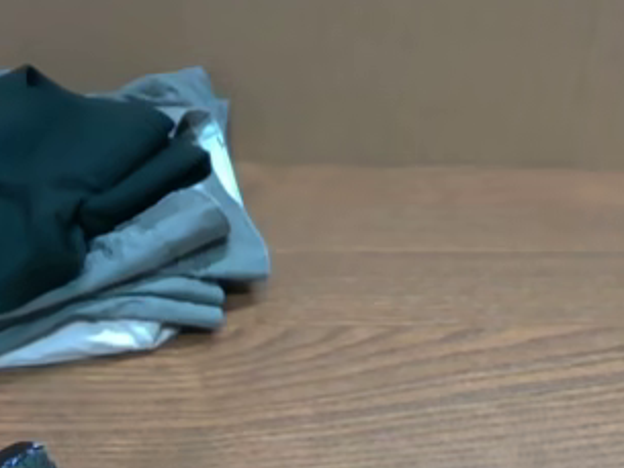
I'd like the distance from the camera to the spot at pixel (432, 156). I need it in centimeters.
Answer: 60.7
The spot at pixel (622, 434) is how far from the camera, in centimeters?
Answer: 31.9
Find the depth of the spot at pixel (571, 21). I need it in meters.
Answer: 0.542
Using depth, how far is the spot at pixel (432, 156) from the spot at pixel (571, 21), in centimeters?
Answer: 16.5
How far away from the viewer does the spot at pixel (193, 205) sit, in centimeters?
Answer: 38.2
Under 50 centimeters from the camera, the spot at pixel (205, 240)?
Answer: Yes
